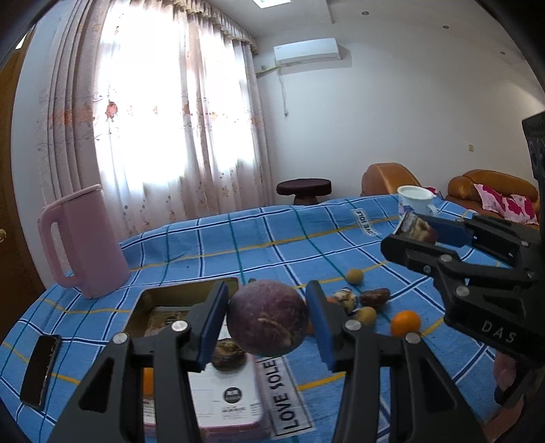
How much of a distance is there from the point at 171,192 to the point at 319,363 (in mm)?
1307

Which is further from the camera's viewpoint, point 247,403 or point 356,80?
point 356,80

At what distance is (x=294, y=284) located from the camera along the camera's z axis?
31.1 cm

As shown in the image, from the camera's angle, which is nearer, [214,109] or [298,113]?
[214,109]

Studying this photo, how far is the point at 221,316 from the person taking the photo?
0.099 meters

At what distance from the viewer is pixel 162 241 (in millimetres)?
446

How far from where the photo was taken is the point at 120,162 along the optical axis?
840mm

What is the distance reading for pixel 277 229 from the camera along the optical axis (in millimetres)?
463

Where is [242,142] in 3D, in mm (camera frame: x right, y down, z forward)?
(-257, -954, 2043)

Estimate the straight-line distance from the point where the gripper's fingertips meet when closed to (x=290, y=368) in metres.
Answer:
0.115

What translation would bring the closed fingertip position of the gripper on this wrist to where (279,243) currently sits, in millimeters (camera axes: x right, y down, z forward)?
(29, -13, 314)

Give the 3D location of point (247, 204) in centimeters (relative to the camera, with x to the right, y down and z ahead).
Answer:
(-19.9, -30.8, 221.3)

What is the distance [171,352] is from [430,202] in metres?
0.528

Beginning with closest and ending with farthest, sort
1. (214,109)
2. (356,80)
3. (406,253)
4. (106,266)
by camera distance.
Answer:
(406,253), (106,266), (214,109), (356,80)

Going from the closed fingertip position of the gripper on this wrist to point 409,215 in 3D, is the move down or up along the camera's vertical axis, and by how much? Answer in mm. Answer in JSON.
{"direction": "up", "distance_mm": 47}

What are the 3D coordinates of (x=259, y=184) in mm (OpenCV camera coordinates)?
(-83, -551, 2308)

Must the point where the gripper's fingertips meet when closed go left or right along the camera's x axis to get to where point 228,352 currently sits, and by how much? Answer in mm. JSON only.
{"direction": "left", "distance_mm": 38}

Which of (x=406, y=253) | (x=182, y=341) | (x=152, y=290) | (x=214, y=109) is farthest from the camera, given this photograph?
(x=214, y=109)

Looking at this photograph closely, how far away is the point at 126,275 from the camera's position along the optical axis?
0.373 metres

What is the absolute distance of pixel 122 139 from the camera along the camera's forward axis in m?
0.819

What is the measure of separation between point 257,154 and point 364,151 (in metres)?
1.290

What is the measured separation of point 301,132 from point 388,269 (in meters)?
2.439

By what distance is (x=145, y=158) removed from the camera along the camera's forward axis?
1.022m

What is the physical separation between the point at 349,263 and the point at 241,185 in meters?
1.924

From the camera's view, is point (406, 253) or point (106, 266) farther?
point (106, 266)

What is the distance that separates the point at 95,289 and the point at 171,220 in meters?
0.992

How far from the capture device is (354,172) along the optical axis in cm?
230.5
